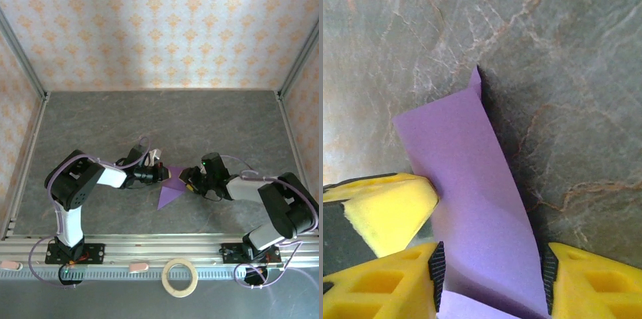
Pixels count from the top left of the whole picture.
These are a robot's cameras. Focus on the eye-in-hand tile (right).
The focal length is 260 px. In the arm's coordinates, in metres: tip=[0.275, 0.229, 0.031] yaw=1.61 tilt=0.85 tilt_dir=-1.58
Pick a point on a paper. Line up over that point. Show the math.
Paper: at (478, 193)
Spot straight below the gripper: (514, 241)
Error right in the image ≈ -0.020 m
Error up in the image ≈ 0.014 m
Image right, in the arm's axes = (cos(yaw), sin(yaw)) = (cos(1.61), sin(1.61)) = (-0.039, 0.999)
Image up, in the arm's axes = (-sin(yaw), cos(yaw)) = (-0.999, -0.039)
Move = error right × image right + error up × image up = -0.020 × (-0.039, 0.999) + 0.014 × (-0.999, -0.039) = (-0.013, -0.021) m
New position = tip + move = (0.275, 0.229) + (-0.013, -0.021) = (0.262, 0.208) m
Distance to move = √((-0.013)² + (-0.021)²) = 0.025 m
Already lined up (within 0.02 m)? 0.025 ≥ 0.02, so no
